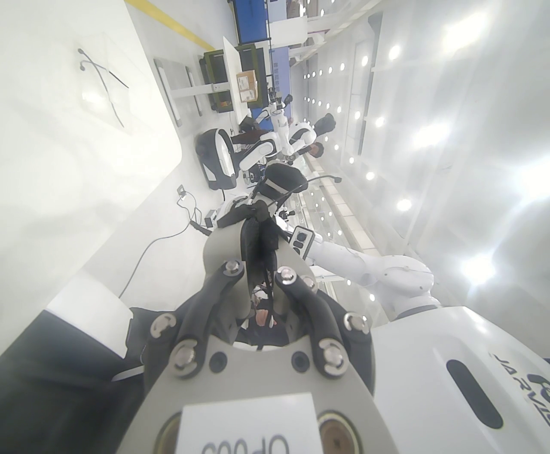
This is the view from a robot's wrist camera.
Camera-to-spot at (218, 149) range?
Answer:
Approx. 215 centimetres.
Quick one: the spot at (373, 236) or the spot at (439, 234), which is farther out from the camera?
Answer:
The spot at (373, 236).
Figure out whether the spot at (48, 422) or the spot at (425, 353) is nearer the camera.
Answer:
The spot at (425, 353).
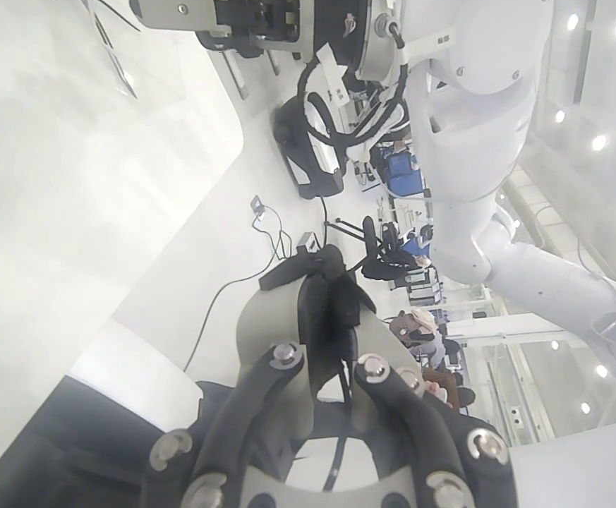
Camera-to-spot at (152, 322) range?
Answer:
Approx. 115 centimetres.
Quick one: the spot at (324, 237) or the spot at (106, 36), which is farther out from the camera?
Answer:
The spot at (324, 237).
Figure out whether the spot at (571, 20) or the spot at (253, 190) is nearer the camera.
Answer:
The spot at (253, 190).
